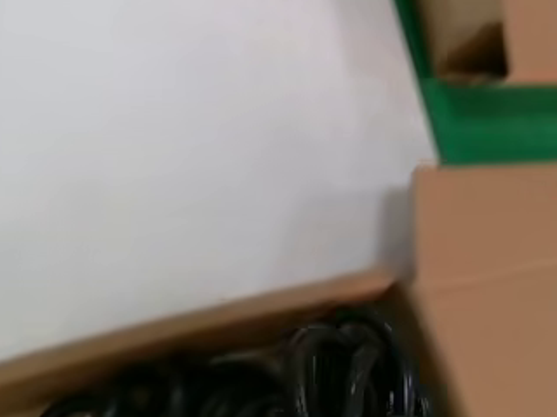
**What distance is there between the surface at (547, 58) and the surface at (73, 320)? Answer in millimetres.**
Roughly 216 mm

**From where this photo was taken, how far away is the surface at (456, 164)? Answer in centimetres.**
Roughly 31.5 cm

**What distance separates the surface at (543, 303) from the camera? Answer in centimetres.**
Roughly 25.9 cm

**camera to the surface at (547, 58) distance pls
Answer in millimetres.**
Roughly 284 mm

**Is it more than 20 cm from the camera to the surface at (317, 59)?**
Yes

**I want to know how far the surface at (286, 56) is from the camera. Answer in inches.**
Roughly 12.3 in

